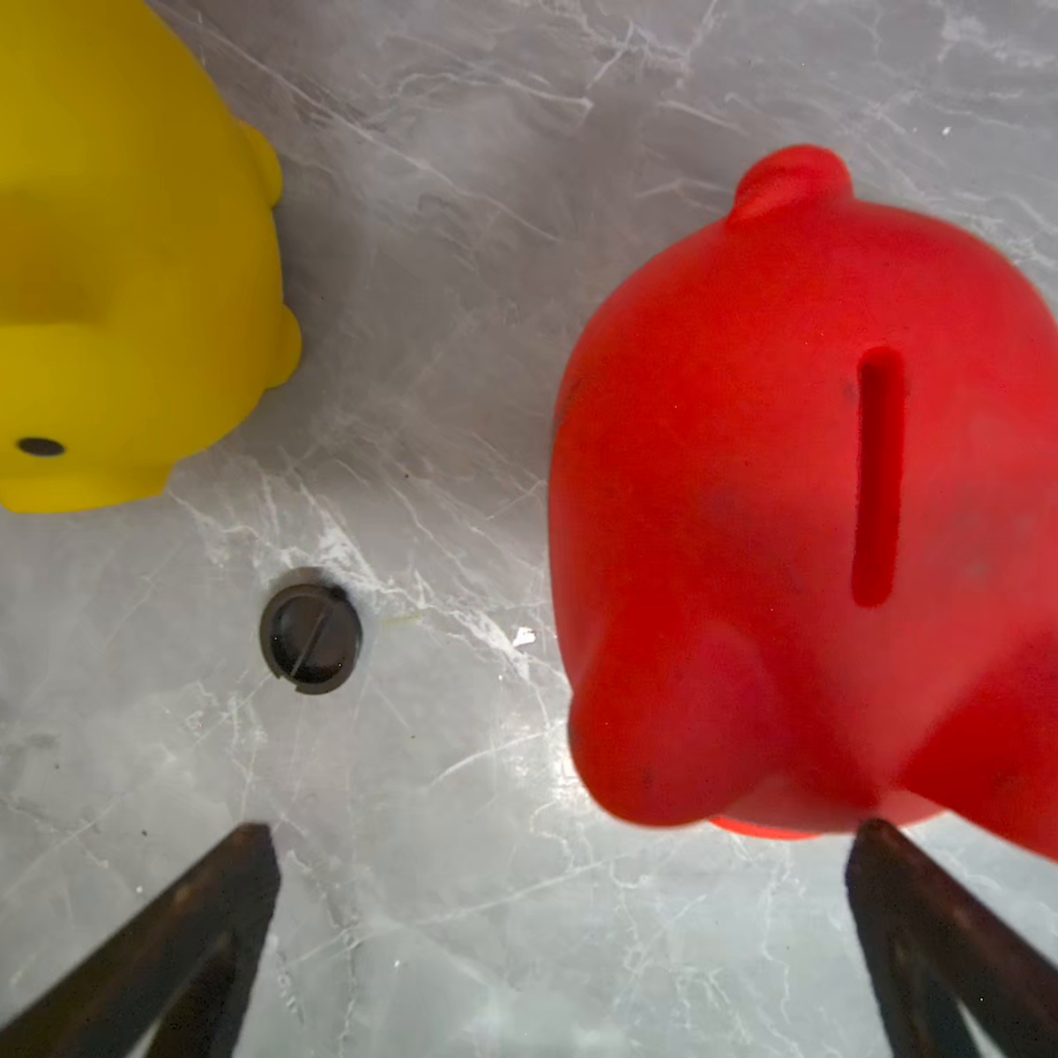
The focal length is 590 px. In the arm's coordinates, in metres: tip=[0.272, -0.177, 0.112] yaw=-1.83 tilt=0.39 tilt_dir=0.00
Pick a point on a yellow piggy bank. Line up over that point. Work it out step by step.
Yellow piggy bank: pixel (12, 189)
Where the gripper would land: (600, 657)
Gap right in the image ≈ -0.099 m
Gap up in the image ≈ 0.104 m
Image right, in the arm's axes = (cos(yaw), sin(yaw)) = (cos(-1.83), sin(-1.83)) = (-0.256, -0.967)
Image up, in the arm's axes = (-sin(yaw), cos(yaw)) = (0.967, -0.256)
Move = gap right * image right + gap up * image up = -0.099 * (-0.256, -0.967) + 0.104 * (0.967, -0.256) = (0.126, 0.069) m
Goal = tip + move = (0.272, -0.177) + (0.126, 0.069) = (0.398, -0.108) m
Distance to move = sqrt(0.126^2 + 0.069^2) = 0.144 m
Lined up already (within 0.02 m)? 0.144 >= 0.02, so no
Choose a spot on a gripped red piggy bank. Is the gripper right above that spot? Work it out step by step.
Gripped red piggy bank: pixel (823, 465)
Where the gripper would land: (600, 657)
Gap right in the image ≈ 0.037 m
Gap up in the image ≈ 0.059 m
Image right, in the arm's axes = (cos(yaw), sin(yaw)) = (cos(-1.83), sin(-1.83)) = (-0.256, -0.967)
Image up, in the arm's axes = (-sin(yaw), cos(yaw)) = (0.967, -0.256)
Move = gap right * image right + gap up * image up = 0.037 * (-0.256, -0.967) + 0.059 * (0.967, -0.256) = (0.048, -0.051) m
Goal = tip + move = (0.272, -0.177) + (0.048, -0.051) = (0.320, -0.228) m
Distance to move = sqrt(0.048^2 + (-0.051)^2) = 0.070 m
Lined up (within 0.02 m)? 0.070 >= 0.02, so no
